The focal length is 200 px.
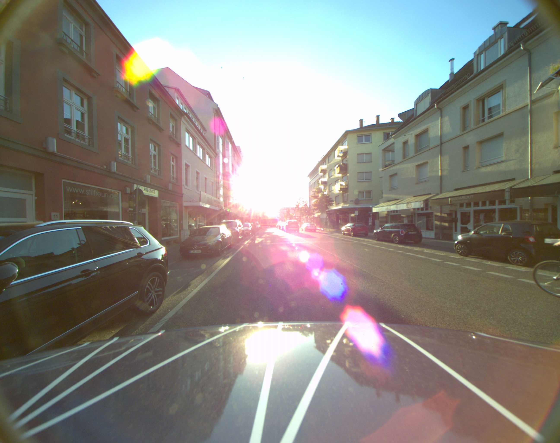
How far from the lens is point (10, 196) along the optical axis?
5.33 m

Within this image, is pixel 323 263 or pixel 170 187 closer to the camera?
pixel 323 263

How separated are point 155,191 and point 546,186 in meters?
20.2

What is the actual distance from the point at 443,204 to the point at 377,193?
1896 centimetres

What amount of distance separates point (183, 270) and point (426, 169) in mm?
19813

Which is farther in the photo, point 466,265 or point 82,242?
point 466,265

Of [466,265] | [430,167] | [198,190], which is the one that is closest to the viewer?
[466,265]

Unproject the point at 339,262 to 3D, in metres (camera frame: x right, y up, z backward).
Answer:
(2.26, -1.49, -7.59)

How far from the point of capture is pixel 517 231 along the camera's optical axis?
6.90 meters

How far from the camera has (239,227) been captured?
15.9m

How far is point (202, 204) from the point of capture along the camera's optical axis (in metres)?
16.0

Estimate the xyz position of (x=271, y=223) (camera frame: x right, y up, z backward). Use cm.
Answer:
(-356, -10, -7035)

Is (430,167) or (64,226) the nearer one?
(64,226)

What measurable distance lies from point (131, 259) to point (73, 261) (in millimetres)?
922

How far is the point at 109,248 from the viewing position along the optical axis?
9.47 feet

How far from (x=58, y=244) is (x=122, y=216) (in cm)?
828

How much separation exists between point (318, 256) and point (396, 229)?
961 centimetres

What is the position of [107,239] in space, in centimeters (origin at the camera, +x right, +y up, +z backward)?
(-255, -23, -288)

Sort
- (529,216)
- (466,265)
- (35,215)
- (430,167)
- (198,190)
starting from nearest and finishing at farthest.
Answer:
(35,215) < (466,265) < (529,216) < (430,167) < (198,190)

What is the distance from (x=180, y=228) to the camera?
48.5ft

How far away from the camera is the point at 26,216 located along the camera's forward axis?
18.8 feet

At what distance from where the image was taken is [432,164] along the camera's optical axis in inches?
629

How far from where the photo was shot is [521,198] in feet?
30.7
